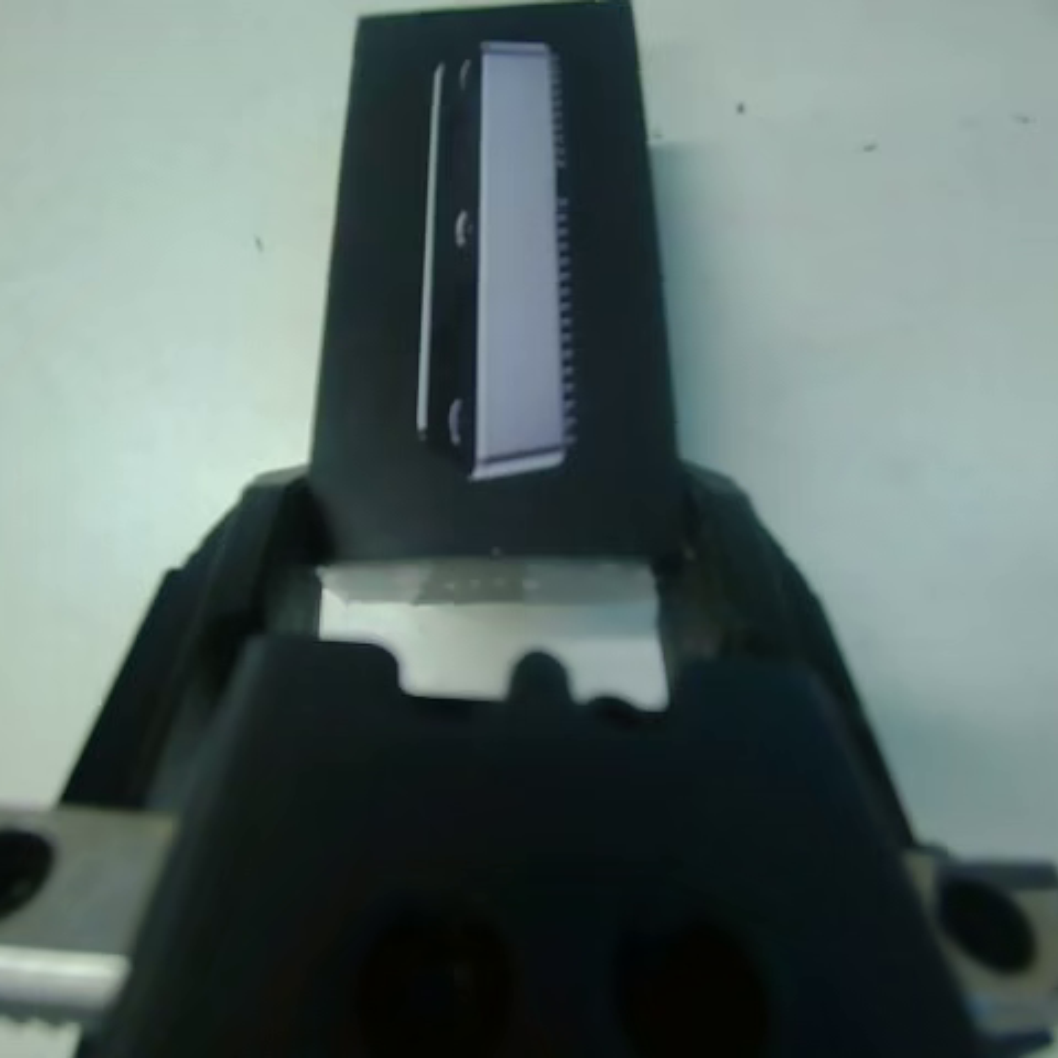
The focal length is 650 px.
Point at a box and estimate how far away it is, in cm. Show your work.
Location: (497, 419)
Endpoints: (328, 311), (659, 278)
Apparent size = √((659 − 328)² + (311 − 278)²) = 333 px
True size ≈ 5.8 cm
Depth = focal length × true size / apparent size = 650 × 5.8 / 333 = 11.3 cm
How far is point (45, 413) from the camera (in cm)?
18.4
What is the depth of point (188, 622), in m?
0.076
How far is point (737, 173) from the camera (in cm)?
16.8
